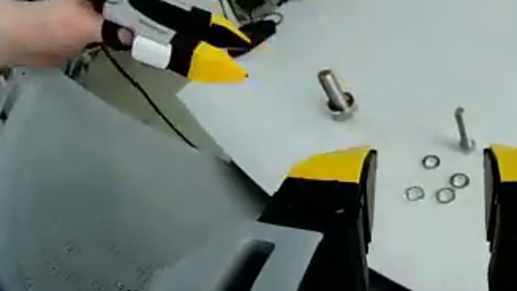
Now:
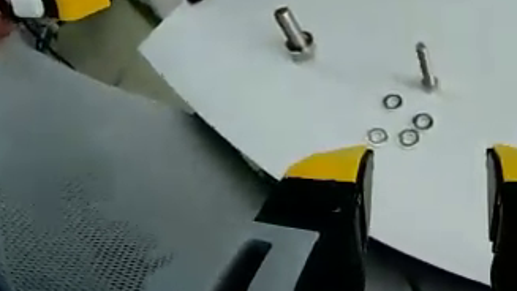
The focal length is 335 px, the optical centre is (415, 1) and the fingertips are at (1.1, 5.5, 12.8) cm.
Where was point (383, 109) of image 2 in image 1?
[421, 169]
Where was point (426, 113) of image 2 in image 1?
[462, 172]
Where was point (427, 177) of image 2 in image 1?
[461, 231]
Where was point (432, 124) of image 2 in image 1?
[468, 183]
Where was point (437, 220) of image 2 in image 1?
[469, 272]
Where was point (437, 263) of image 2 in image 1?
out of view
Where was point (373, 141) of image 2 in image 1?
[410, 198]
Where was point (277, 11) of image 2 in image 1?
[320, 73]
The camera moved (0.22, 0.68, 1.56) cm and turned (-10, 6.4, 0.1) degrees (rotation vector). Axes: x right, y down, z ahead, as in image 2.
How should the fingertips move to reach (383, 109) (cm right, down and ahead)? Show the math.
Match in image 1: (421, 169)
Lens distortion: too large to triangulate
Depth ≈ 30.4 cm
Right of the camera ≈ -3.1 cm
Down from the camera ≈ 10.2 cm
From the fingertips = (right, down, depth) - fingertips = (-3.1, 10.2, 30.4) - (1.1, 5.5, 12.8) = (-4.2, 4.7, 17.6) cm
Would the fingertips close on that exact spot? no
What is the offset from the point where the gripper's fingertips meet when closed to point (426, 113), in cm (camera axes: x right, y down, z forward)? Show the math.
Match in image 1: (462, 172)
Lens distortion: too large to triangulate
Depth ≈ 29.4 cm
Right of the camera ≈ 0.9 cm
Down from the camera ≈ 10.2 cm
From the fingertips = (right, down, depth) - fingertips = (0.9, 10.2, 29.4) - (1.1, 5.5, 12.8) = (-0.2, 4.7, 16.6) cm
Would the fingertips close on that exact spot? no
